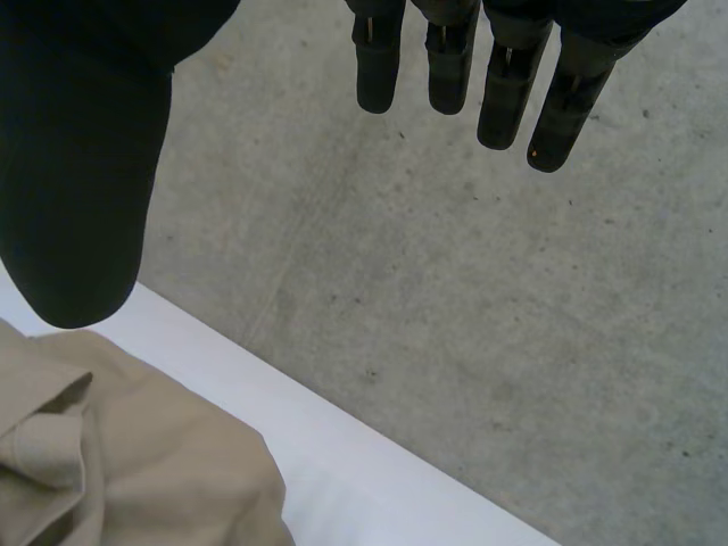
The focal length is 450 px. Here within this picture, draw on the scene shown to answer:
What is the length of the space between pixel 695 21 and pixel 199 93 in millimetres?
729

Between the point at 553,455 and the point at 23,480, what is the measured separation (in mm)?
645

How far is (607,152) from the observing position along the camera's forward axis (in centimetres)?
61.3

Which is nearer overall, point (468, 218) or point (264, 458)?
point (264, 458)

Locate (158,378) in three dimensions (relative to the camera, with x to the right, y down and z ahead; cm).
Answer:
(-18.7, 10.1, 41.4)

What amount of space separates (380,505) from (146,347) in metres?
0.367

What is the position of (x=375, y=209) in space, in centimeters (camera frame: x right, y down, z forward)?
(2.5, -9.3, 70.0)

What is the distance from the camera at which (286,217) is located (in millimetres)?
734

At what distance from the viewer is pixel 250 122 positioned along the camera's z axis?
739 millimetres

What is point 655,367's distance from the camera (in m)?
0.618

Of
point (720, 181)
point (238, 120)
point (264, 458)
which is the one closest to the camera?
point (264, 458)

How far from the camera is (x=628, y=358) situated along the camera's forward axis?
2.053ft

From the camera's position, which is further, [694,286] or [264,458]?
[694,286]

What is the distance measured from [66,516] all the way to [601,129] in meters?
0.703

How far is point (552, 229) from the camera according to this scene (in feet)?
2.100

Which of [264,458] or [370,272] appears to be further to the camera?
[370,272]

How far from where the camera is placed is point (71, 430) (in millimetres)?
258

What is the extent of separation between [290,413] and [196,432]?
272 mm

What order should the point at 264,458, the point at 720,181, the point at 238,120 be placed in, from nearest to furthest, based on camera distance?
the point at 264,458 < the point at 720,181 < the point at 238,120

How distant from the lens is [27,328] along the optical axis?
20.25 inches

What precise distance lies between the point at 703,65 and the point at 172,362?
2.624ft

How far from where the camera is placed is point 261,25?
72.6cm

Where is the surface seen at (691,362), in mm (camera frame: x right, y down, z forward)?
(452, 127, 606)
